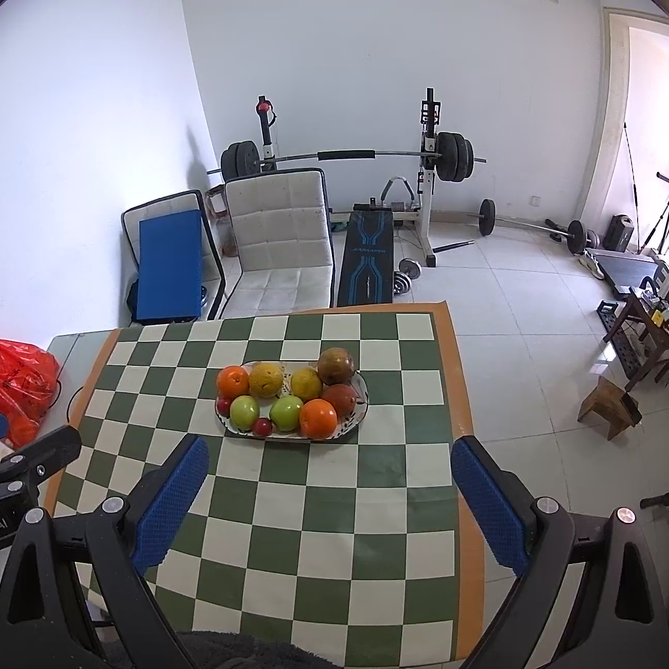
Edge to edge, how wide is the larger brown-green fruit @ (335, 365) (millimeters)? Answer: About 63 mm
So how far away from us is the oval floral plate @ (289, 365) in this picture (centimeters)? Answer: About 60.2 cm
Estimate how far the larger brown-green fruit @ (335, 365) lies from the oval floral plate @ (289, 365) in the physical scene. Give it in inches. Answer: About 4.5 in
